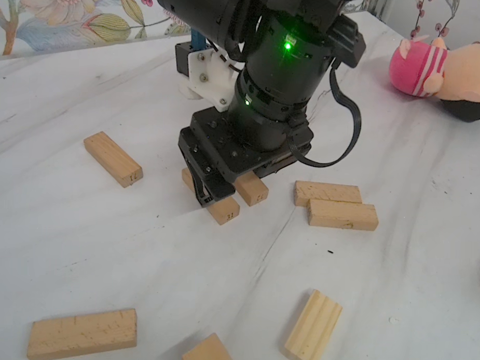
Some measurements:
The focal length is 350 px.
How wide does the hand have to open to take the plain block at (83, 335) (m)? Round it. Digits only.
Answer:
0.03
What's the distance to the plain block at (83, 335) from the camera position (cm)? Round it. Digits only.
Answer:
27
